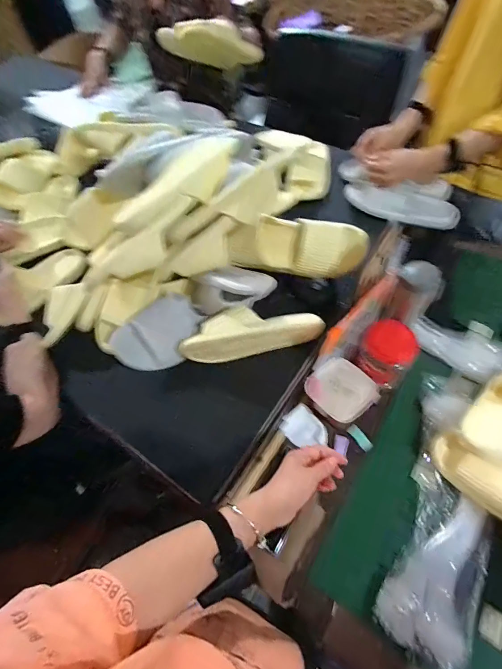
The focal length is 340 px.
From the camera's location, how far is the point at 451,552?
53.0 centimetres

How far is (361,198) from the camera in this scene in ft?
2.733

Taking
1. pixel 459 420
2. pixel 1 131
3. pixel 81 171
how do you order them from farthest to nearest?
1. pixel 1 131
2. pixel 81 171
3. pixel 459 420

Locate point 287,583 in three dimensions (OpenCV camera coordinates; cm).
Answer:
(6.0, 40.2, 54.5)

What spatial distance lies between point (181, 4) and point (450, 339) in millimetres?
1425

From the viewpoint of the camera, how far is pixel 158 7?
3.828 feet

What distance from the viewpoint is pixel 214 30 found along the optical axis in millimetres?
931

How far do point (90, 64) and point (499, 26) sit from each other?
135.7cm

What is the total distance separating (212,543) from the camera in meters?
0.352

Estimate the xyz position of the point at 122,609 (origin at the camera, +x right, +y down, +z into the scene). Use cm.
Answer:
(-10.9, 23.3, 28.5)

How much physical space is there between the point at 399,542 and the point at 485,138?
0.779m

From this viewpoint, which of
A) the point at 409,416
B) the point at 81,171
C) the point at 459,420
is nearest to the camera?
the point at 459,420

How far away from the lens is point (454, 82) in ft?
2.533

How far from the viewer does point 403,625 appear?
0.476 m

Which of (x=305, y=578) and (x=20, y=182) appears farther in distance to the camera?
(x=20, y=182)

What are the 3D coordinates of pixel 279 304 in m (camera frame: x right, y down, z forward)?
(0.066, -0.070, 0.778)

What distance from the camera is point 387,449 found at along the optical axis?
0.696m

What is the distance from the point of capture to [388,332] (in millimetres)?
639

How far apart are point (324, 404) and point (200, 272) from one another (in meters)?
0.336

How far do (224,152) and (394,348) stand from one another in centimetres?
46.5

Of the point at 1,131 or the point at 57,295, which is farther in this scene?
the point at 1,131

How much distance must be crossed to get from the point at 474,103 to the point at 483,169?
0.141 meters

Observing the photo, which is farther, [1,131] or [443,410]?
[1,131]
